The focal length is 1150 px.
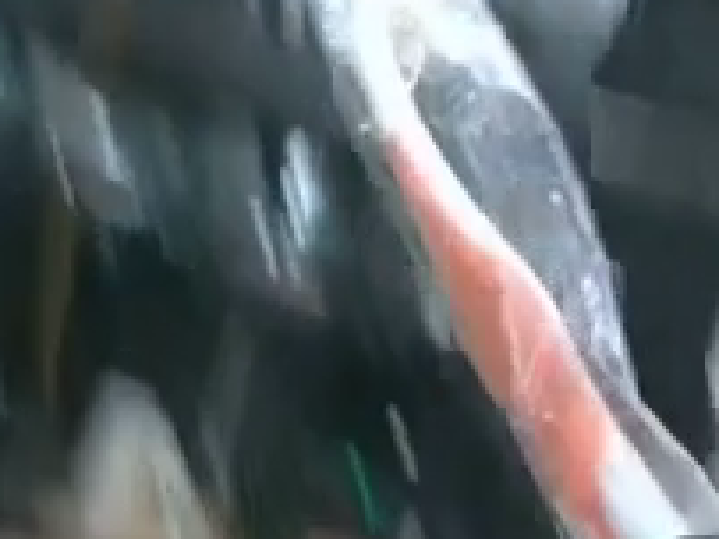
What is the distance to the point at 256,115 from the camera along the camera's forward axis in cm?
470.5

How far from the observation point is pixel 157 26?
15.642 feet

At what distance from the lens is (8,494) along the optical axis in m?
4.403

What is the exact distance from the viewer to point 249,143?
4683 millimetres

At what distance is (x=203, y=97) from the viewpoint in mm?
4743

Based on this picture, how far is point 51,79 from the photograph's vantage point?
185.60 inches

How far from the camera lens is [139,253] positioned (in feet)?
15.214

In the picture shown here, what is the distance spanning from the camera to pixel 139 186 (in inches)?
183.67
